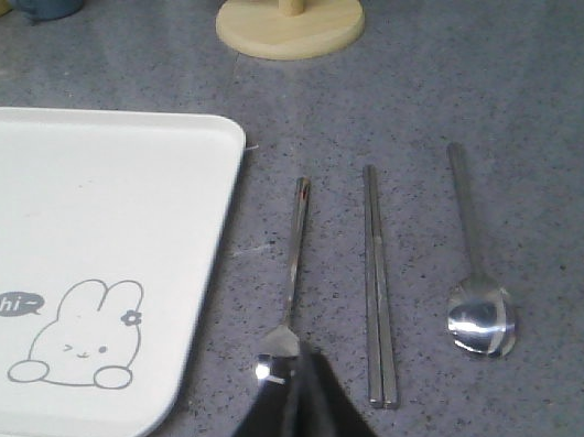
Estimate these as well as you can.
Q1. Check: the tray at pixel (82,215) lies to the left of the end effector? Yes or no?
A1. Yes.

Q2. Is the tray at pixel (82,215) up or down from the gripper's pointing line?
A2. Down.

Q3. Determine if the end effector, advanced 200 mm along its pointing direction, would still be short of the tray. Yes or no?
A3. Yes.

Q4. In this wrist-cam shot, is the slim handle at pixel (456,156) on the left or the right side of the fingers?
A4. Right.

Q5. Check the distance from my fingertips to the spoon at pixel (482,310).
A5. 216 mm.

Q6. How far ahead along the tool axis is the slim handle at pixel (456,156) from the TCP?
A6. 300 mm.

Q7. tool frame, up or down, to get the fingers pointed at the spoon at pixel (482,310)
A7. Down.

